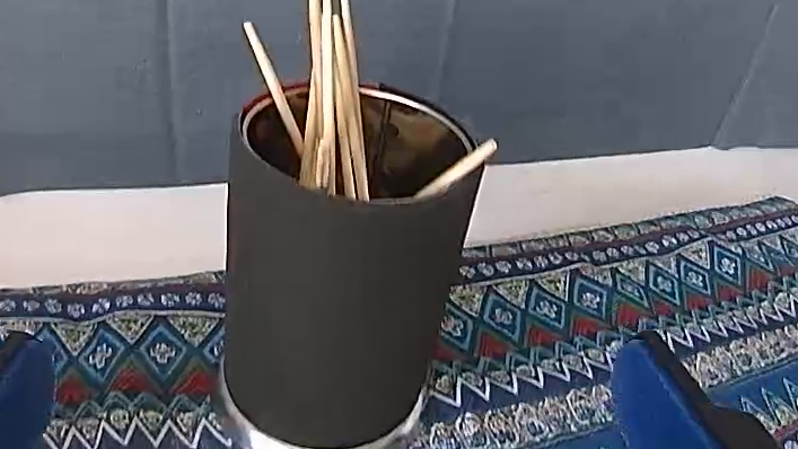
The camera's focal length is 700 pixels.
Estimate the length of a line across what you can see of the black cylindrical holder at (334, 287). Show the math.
Real size ≈ 9.7 cm
Edge pixels: (226, 276), (451, 285)
Apparent size = √((451 - 226)² + (285 - 276)²) = 225 px
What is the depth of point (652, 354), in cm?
9.7
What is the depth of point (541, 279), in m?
0.467
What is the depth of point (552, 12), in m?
0.510
